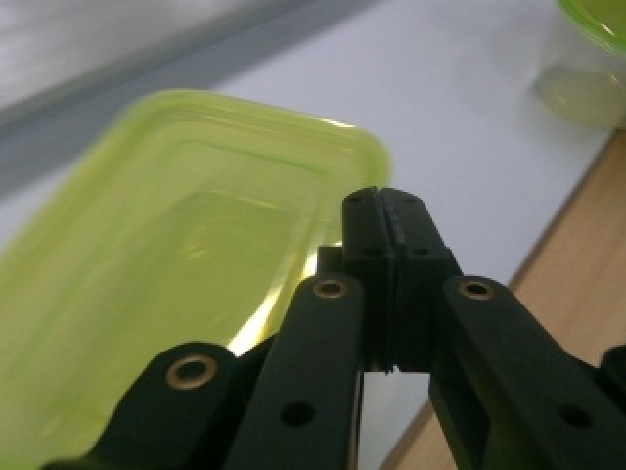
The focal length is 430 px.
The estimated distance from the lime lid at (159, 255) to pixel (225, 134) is 8.6 cm.
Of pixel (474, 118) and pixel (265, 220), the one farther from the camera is pixel (474, 118).
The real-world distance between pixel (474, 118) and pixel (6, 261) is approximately 26.4 cm.
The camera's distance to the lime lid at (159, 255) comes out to 20.3 cm.
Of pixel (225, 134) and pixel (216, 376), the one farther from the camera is pixel (225, 134).
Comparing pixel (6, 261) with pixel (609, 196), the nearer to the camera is pixel (6, 261).
